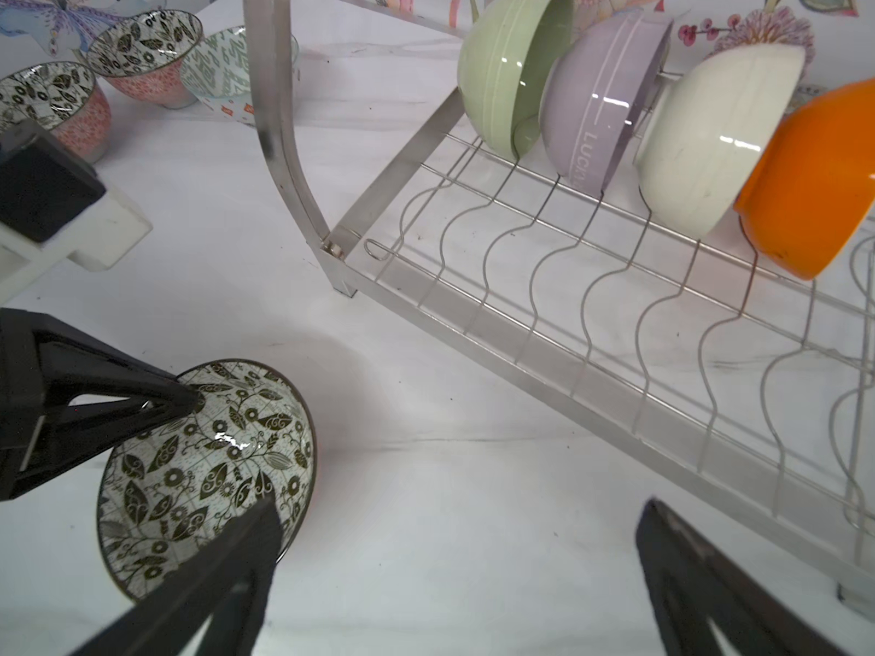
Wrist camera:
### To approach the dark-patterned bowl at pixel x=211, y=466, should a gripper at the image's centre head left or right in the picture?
left

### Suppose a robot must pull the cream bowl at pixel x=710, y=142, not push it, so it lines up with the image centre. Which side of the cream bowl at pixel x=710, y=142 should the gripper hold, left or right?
left

